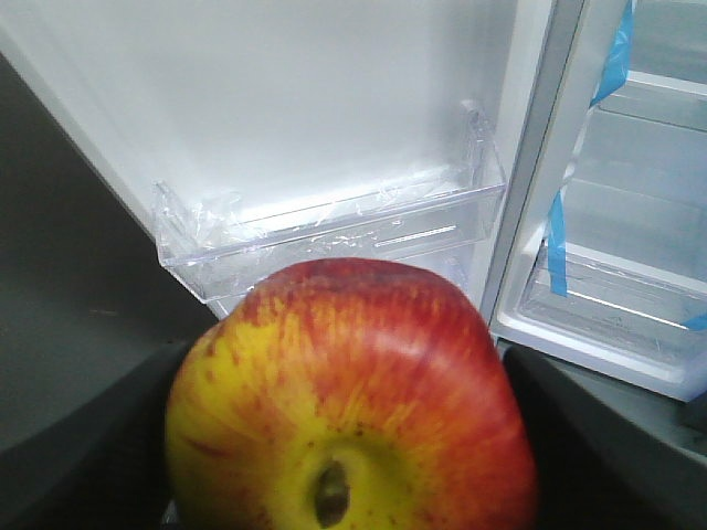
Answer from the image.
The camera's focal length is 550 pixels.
point (470, 225) camera depth (inches) = 21.4
point (119, 287) camera depth (inches) = 48.5
point (555, 27) camera depth (inches) = 17.0
